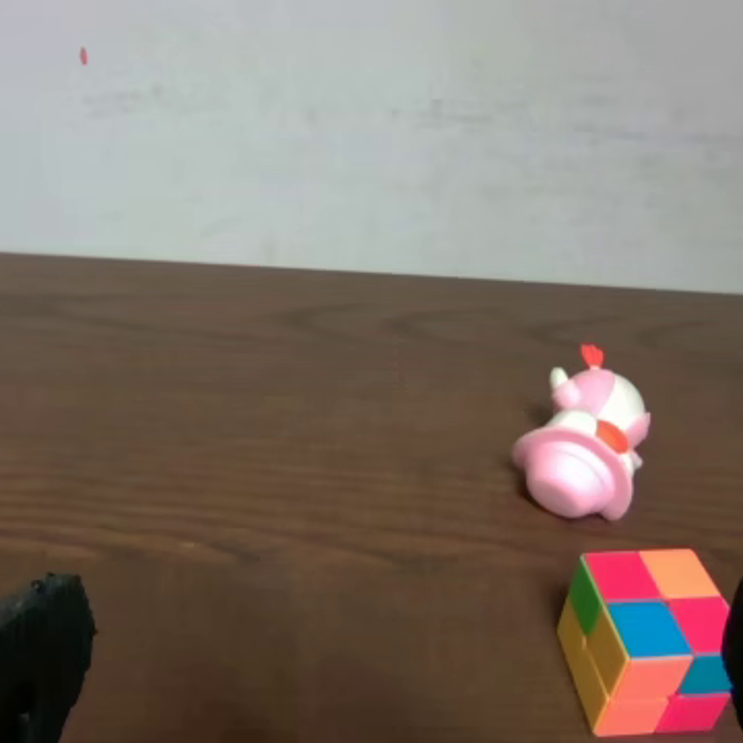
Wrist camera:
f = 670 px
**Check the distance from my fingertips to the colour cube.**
7.2 in

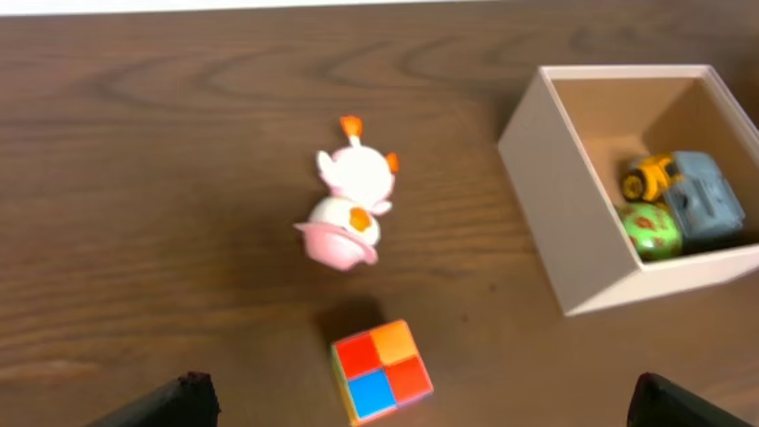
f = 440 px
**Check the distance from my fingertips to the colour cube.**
7.2 in

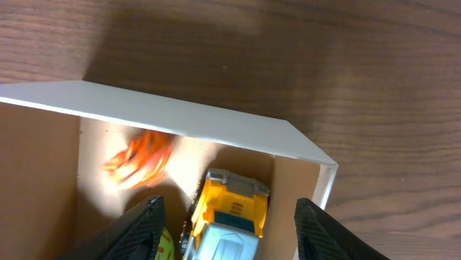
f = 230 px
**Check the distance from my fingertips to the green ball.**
5.6 in

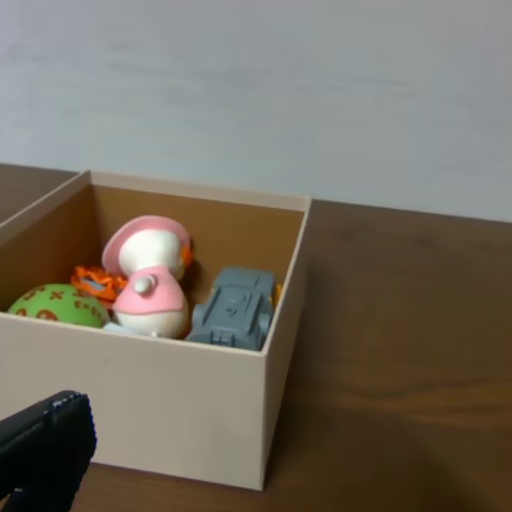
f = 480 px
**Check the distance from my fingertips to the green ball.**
9.7 in

